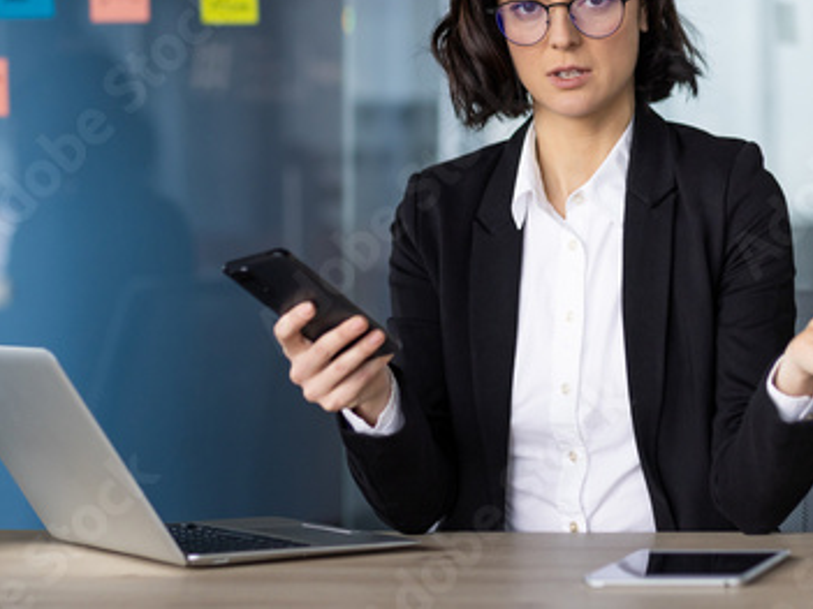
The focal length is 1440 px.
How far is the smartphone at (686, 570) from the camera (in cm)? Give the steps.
Edges: (599, 568), (774, 568)
Actual size across the line of sight ~ 14.3 cm
Size in pixels = 774 - 599 = 175 px
Depth = focal length * actual size / size in pixels = 1440 * 14.3 / 175 = 117.7 cm
